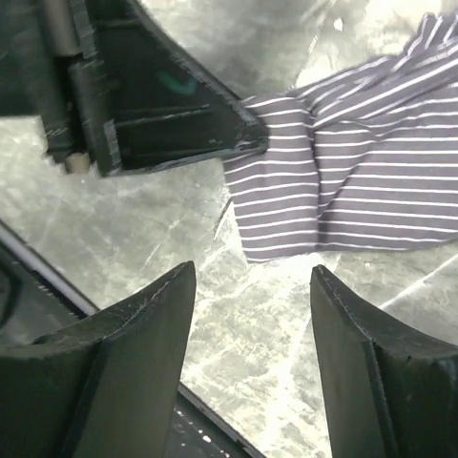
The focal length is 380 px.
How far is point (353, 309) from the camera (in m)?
0.096
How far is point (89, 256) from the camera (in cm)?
29.9
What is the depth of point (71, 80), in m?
0.146
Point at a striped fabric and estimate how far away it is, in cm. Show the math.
Location: (412, 150)
Opposite edges: (389, 55), (411, 249)
Span in pixels = √((411 − 389)² + (249 − 55)²) = 195 px
True span ≈ 10.4 cm
Distance from the camera = focal length × true span ÷ span in pixels = 380 × 10.4 ÷ 195 = 20.3 cm
